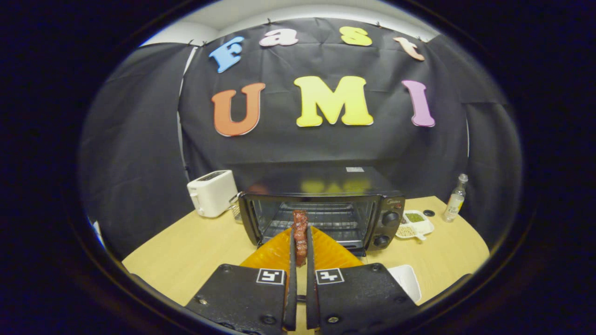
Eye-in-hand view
Question: how far away is the orange ribbed plate at 330,253 from the white toaster at 212,193
[centimeters]
Answer: 54.8 cm

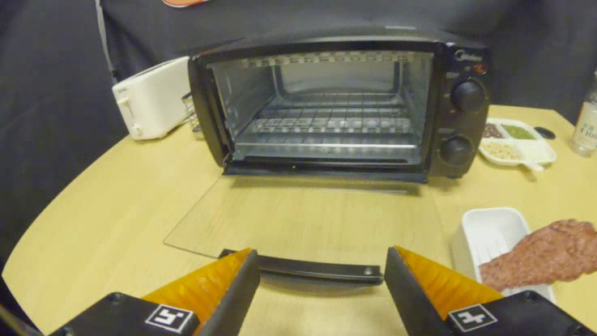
Question: how far away is the black toaster oven at 340,103 from the white tray at 488,232
[centimeters]
Answer: 36.8 cm

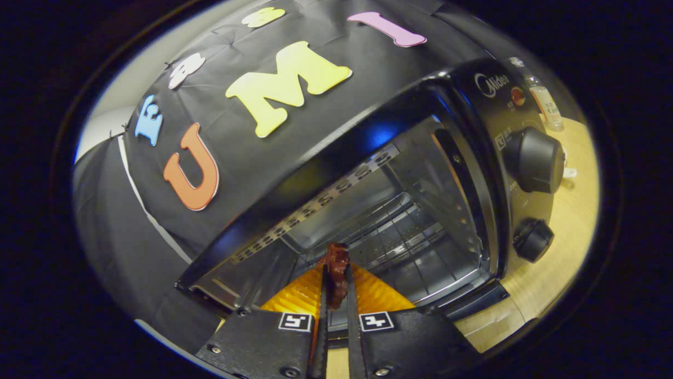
Question: how far away is pixel 245,115 from pixel 401,81
[centimeters]
Answer: 49.1 cm

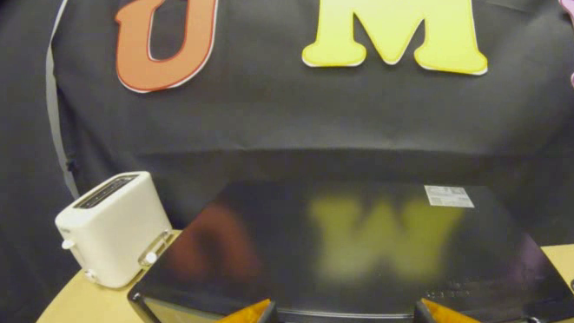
Question: how far away is the black toaster oven at 353,253 from the white toaster at 113,229
[centimeters]
Answer: 42.9 cm

